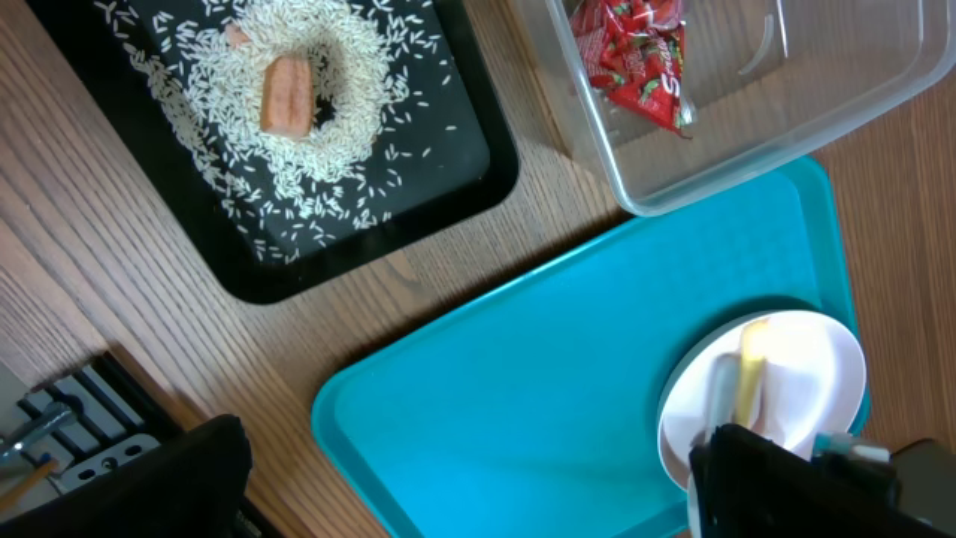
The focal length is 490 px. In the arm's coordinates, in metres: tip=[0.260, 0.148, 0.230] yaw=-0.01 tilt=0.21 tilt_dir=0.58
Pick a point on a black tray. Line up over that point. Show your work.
Black tray: pixel (442, 201)
Where the gripper would land: (416, 201)
Offset right in the image ≈ 0.017 m
Offset up in the image ≈ 0.000 m
Image right, in the arm's axes = (cos(yaw), sin(yaw)) = (cos(-0.01), sin(-0.01)) = (1.000, -0.010)
Image up, in the arm's axes = (-sin(yaw), cos(yaw)) = (0.010, 1.000)
Move = offset right * image right + offset up * image up = 0.017 * (1.000, -0.010) + 0.000 * (0.010, 1.000) = (0.017, 0.000) m
Goal = tip + move = (0.260, 0.148) + (0.017, 0.000) = (0.277, 0.148) m
Length of the move = sqrt(0.017^2 + 0.000^2) = 0.017 m
Lined up to begin with (within 0.02 m)? 0.017 < 0.02, so yes
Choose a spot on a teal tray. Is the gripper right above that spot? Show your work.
Teal tray: pixel (483, 428)
Where the gripper would land: (416, 201)
Offset right in the image ≈ 0.046 m
Offset up in the image ≈ -0.183 m
Image right, in the arm's axes = (cos(yaw), sin(yaw)) = (cos(-0.01), sin(-0.01)) = (1.000, -0.010)
Image up, in the arm's axes = (-sin(yaw), cos(yaw)) = (0.010, 1.000)
Move = offset right * image right + offset up * image up = 0.046 * (1.000, -0.010) + (-0.183) * (0.010, 1.000) = (0.044, -0.183) m
Goal = tip + move = (0.260, 0.148) + (0.044, -0.183) = (0.304, -0.035) m
Length of the move = sqrt(0.044^2 + (-0.183)^2) = 0.188 m
Lined up (within 0.02 m)? 0.188 >= 0.02, so no
